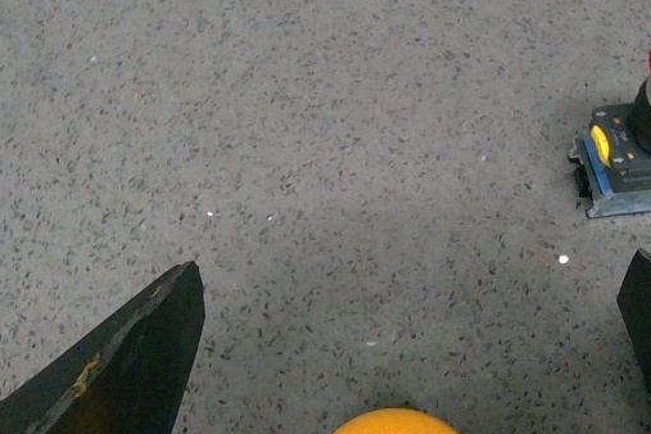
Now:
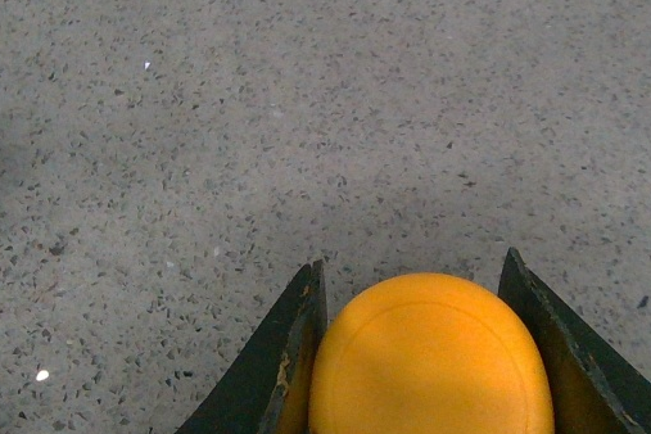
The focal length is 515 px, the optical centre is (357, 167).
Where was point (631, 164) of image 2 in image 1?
out of view
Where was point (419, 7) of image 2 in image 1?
out of view
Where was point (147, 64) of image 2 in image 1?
out of view
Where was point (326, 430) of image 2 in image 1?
moved
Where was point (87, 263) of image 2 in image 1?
out of view
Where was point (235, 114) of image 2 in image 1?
out of view
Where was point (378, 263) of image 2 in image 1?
out of view
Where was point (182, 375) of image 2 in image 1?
out of view
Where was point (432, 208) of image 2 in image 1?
out of view
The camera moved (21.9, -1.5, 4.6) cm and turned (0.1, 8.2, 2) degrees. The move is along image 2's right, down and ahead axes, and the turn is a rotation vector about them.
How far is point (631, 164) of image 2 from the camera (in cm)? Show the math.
In image 1: out of view, so can't triangulate
Estimated depth ≈ 20.1 cm
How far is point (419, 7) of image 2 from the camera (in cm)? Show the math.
In image 1: out of view, so can't triangulate
Estimated depth ≈ 23.3 cm
